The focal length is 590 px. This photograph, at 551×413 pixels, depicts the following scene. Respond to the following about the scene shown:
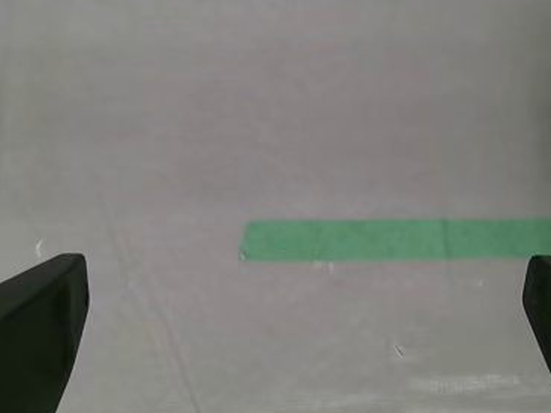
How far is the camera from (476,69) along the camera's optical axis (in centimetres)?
29.7

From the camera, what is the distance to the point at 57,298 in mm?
91

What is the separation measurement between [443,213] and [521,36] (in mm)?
107

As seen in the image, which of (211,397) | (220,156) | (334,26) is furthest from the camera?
(334,26)

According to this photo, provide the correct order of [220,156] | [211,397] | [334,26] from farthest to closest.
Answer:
[334,26] → [220,156] → [211,397]

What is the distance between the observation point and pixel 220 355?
0.251 m

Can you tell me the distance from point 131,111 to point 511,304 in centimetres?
19.6

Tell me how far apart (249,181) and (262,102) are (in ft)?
0.132

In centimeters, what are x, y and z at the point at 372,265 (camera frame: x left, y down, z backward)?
(-4.3, 2.6, -26.8)

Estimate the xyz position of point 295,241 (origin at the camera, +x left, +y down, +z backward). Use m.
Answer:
(-0.009, 0.016, -0.266)

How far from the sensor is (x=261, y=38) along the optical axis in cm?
28.8

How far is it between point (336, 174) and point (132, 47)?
11.6 centimetres

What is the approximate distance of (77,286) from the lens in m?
0.100

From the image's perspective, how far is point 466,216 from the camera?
0.279 m

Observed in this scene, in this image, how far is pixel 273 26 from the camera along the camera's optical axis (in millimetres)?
291

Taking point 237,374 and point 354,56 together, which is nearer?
point 237,374

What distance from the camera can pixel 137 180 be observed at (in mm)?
265

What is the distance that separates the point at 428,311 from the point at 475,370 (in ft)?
0.103

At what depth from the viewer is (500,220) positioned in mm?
280

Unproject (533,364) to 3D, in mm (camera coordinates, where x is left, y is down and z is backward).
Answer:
(-114, 70, -265)

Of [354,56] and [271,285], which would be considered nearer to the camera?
[271,285]

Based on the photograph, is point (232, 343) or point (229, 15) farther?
point (229, 15)

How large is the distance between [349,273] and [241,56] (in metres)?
0.116
